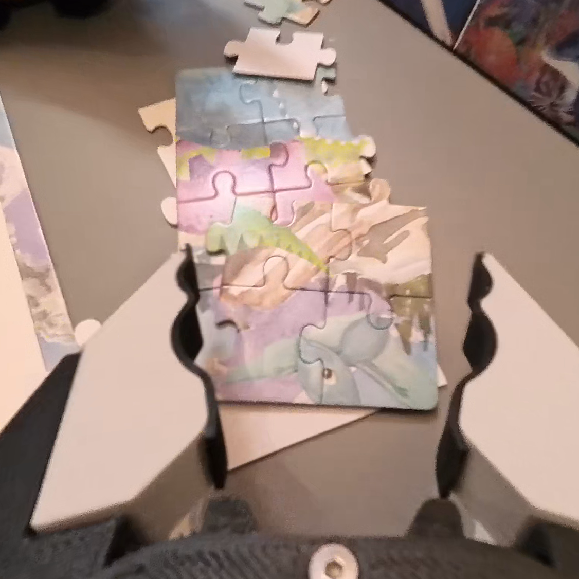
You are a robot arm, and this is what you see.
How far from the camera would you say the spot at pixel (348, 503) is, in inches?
Approximately 5.8 in
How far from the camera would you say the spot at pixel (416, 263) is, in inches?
Approximately 7.2 in
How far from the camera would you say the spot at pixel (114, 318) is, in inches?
Approximately 4.0 in
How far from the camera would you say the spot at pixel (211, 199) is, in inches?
Approximately 8.0 in
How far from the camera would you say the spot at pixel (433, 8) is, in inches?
Approximately 9.5 in
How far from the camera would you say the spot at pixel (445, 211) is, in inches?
Approximately 7.7 in
